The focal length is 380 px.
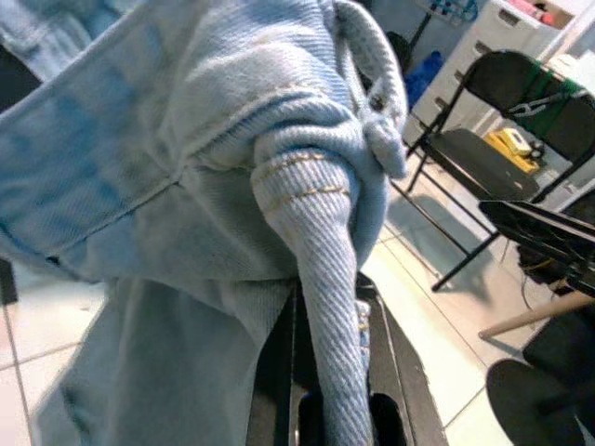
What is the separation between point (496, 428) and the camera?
932mm

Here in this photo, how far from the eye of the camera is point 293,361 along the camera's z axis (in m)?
0.068

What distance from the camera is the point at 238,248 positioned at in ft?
0.337

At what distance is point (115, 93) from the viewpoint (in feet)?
0.399

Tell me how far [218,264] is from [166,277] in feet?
0.101

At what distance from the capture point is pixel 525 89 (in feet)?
3.167

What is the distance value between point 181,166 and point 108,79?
4.0 centimetres

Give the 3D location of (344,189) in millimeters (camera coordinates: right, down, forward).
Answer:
(9, -6, 74)

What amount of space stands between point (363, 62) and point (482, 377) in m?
1.111

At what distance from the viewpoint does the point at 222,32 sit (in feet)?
0.301

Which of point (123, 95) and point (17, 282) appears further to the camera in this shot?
point (17, 282)

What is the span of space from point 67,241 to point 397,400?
0.420 ft

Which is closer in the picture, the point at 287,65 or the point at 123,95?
the point at 287,65

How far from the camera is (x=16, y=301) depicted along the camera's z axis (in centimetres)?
80.0

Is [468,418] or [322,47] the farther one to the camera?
[468,418]

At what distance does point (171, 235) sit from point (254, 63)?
0.063 meters

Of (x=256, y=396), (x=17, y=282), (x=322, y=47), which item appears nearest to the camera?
(x=256, y=396)

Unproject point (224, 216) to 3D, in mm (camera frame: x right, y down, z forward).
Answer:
(-22, -2, 110)

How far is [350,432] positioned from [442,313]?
43.49 inches

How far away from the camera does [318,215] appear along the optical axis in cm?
7.0

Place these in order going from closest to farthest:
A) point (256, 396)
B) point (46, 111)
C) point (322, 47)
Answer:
point (256, 396)
point (322, 47)
point (46, 111)

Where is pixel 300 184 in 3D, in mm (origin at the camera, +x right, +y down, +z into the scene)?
(0, -7, 71)

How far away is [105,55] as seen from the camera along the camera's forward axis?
118mm
